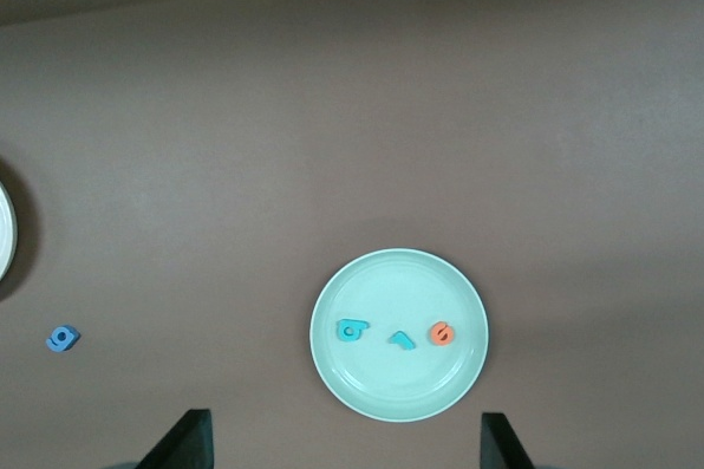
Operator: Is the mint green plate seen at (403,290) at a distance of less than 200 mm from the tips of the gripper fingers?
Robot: No.
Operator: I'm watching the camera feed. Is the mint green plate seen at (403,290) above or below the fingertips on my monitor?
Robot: Above.
